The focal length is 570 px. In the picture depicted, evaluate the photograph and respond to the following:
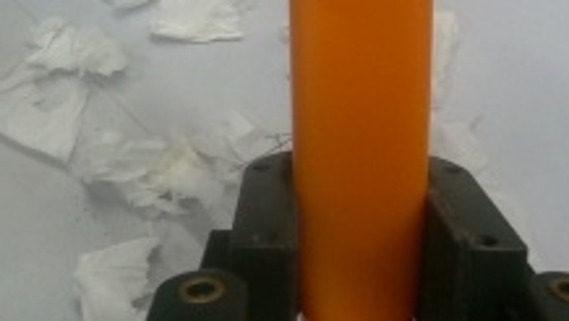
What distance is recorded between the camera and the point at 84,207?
239mm

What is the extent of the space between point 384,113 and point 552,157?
19.4 centimetres

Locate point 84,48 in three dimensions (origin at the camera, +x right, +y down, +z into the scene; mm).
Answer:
(-100, -56, 288)

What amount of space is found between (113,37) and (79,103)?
45 millimetres

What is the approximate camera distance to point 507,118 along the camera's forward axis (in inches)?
10.25

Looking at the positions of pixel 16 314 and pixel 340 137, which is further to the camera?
pixel 16 314

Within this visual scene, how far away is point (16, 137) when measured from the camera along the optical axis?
25.8 cm

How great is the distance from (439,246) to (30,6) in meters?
0.294

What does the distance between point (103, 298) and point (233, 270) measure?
0.155 meters

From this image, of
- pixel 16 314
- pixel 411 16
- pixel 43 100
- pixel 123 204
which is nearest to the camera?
pixel 411 16

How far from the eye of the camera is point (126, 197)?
236mm

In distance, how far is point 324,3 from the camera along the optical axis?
82mm

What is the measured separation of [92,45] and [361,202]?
238 mm

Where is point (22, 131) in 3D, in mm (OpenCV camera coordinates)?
(-118, -13, 259)

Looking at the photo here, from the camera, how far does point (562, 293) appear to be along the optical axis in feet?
0.227

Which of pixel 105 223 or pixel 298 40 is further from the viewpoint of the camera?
pixel 105 223

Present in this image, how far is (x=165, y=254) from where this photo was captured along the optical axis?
0.226 meters

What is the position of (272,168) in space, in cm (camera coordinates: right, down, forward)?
(-0.2, 0.1, 10.6)

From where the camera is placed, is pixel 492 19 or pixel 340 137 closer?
pixel 340 137

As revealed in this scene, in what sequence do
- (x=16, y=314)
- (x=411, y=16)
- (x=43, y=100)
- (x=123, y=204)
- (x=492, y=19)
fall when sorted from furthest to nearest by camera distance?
(x=492, y=19), (x=43, y=100), (x=123, y=204), (x=16, y=314), (x=411, y=16)

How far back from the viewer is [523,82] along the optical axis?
0.272 m

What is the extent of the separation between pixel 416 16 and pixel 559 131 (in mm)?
204

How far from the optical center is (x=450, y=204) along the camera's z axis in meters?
0.086
